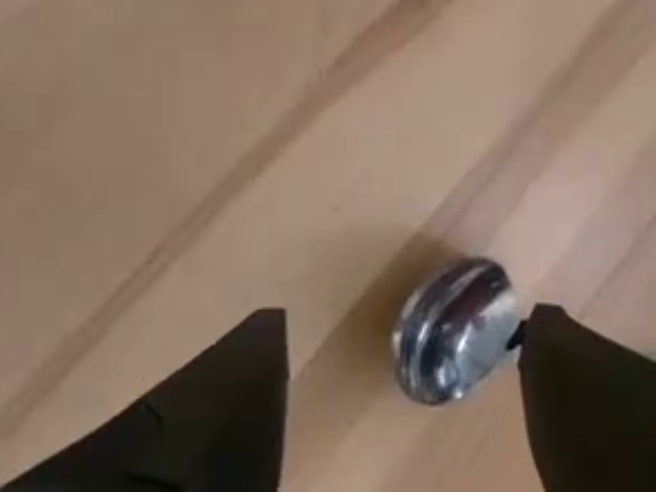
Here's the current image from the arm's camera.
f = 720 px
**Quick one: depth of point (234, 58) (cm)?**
13.9

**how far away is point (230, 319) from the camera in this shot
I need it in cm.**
15.3

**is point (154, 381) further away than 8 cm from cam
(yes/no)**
Yes.

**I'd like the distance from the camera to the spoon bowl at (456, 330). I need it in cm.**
17.2

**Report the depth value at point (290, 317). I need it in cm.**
16.2

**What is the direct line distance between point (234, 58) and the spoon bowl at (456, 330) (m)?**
0.081

